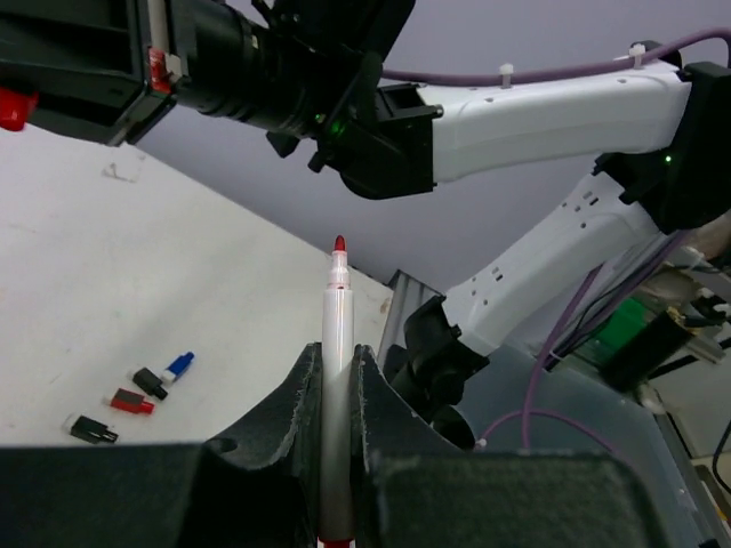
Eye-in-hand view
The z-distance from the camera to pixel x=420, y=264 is 30.5 inches.
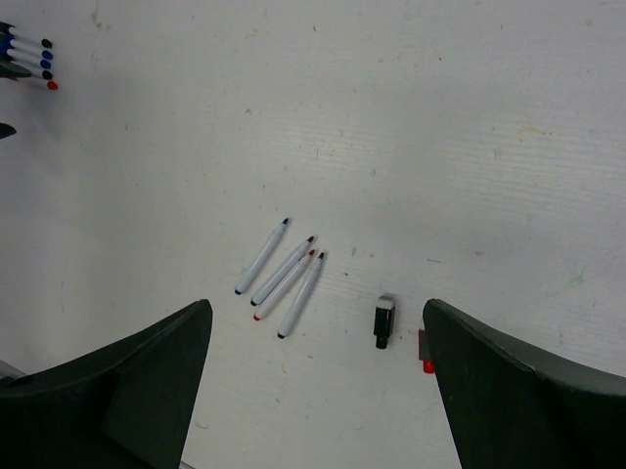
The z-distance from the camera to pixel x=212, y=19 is 13.9 inches.
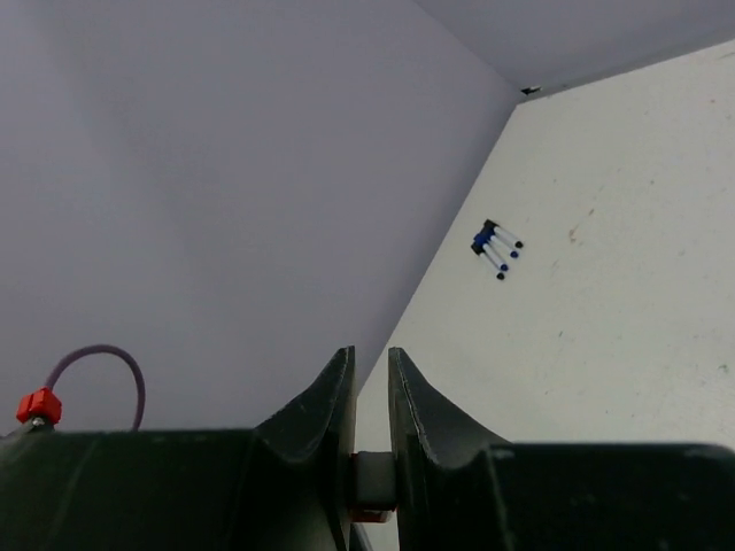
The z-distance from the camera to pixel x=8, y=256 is 25.2 inches.
